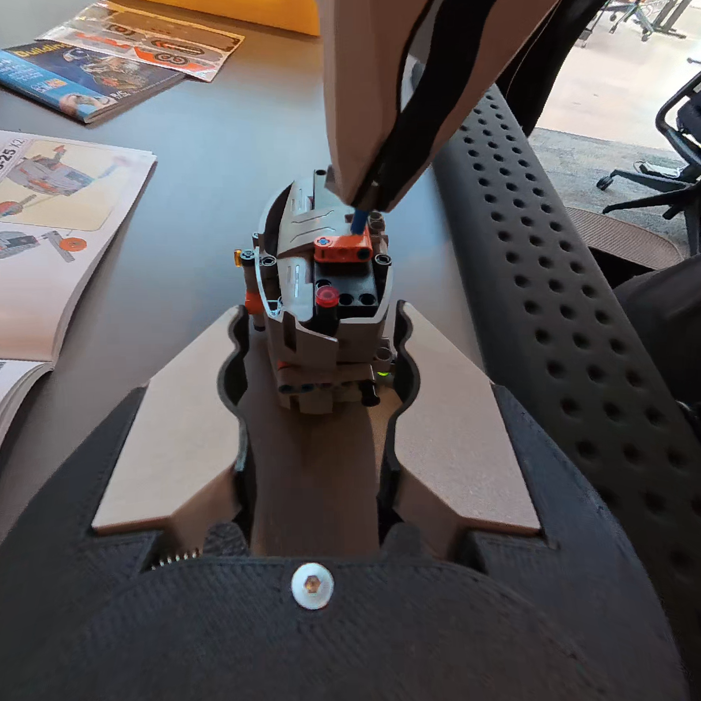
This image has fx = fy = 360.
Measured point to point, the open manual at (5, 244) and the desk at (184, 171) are twelve centimetres apart.
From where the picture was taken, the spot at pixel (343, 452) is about seventeen centimetres away.
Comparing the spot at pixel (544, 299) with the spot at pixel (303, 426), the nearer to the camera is the spot at pixel (303, 426).
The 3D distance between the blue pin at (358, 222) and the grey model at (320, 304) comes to four centimetres.
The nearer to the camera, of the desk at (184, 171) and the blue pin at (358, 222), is the blue pin.
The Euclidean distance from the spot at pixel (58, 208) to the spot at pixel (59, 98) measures thirteen centimetres.
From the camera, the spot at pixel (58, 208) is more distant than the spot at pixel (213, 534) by fifteen centimetres.
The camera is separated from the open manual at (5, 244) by eighteen centimetres.
